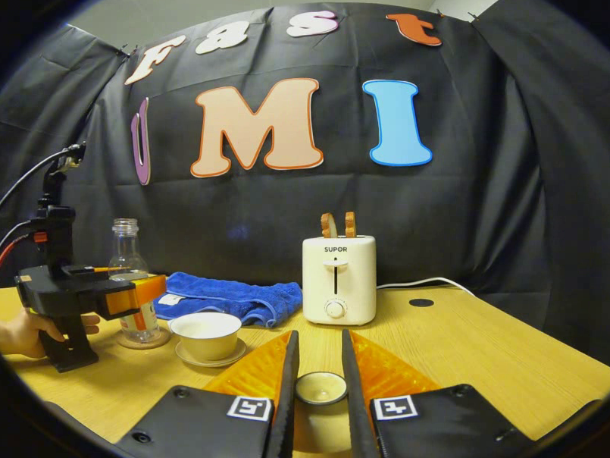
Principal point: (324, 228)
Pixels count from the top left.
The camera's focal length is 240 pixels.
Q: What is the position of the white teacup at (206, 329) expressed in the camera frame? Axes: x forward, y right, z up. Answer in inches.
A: (10.1, -5.9, -5.7)
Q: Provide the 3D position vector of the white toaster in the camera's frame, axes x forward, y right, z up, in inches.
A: (15.1, 1.0, -2.1)
